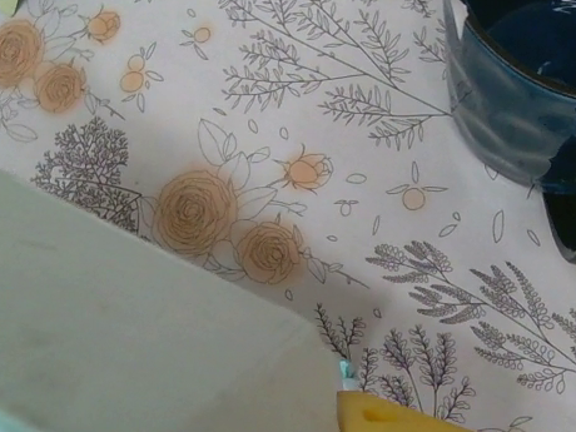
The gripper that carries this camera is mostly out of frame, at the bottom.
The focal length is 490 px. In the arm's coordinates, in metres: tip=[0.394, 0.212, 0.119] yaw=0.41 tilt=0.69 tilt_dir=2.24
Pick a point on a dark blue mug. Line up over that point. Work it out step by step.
Dark blue mug: at (567, 41)
Where the gripper would land: (378, 375)
Error right in the image ≈ 0.083 m
Error up in the image ≈ 0.128 m
Image right, in the arm's axes = (cos(yaw), sin(yaw)) = (cos(0.41), sin(0.41)) = (0.917, 0.399)
Image up, in the arm's axes = (-sin(yaw), cos(yaw)) = (-0.399, 0.917)
Move = error right × image right + error up × image up = 0.083 × (0.917, 0.399) + 0.128 × (-0.399, 0.917) = (0.025, 0.150) m
New position = tip + move = (0.394, 0.212) + (0.025, 0.150) = (0.419, 0.362) m
Length of the move = √(0.025² + 0.150²) = 0.152 m
Lined up already (within 0.02 m)? 0.152 ≥ 0.02, so no
